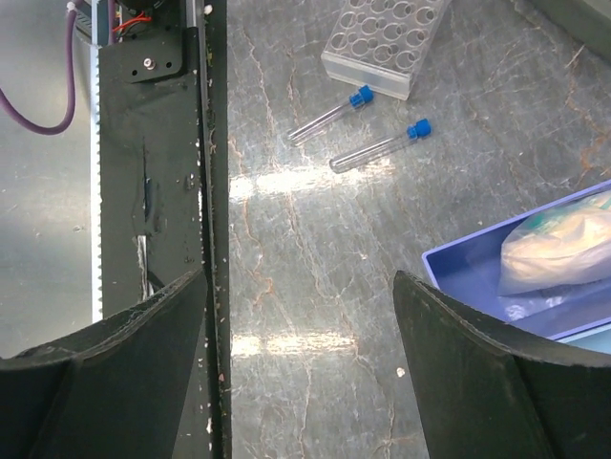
**Question:** Side of the blue tray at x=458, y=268 with respect to the end effector: left or right?
[A] right
[B] left
**Answer:** A

**Question:** Is the gap between the fingertips and the whitish bag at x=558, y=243 smaller than 30 cm?
[A] Yes
[B] No
**Answer:** A

**Question:** In the direction the gripper is pointing, how far off is the blue tray?
[A] 16 cm
[B] 9 cm
**Answer:** B

